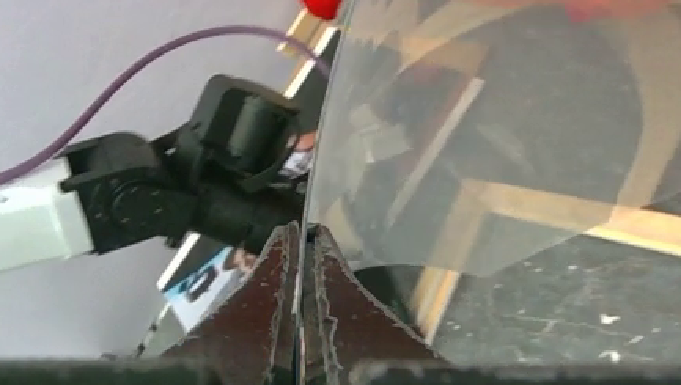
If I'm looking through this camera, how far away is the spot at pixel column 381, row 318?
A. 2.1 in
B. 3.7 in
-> B.
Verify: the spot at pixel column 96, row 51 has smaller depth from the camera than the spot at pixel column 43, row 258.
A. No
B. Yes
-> A.
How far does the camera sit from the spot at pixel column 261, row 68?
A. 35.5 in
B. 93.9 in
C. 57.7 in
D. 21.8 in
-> A.
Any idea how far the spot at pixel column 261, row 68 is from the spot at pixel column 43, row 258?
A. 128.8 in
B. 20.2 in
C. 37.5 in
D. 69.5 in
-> B.
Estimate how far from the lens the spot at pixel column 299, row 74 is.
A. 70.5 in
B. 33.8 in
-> B.
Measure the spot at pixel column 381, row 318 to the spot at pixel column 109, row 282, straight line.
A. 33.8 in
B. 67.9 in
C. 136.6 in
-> A.
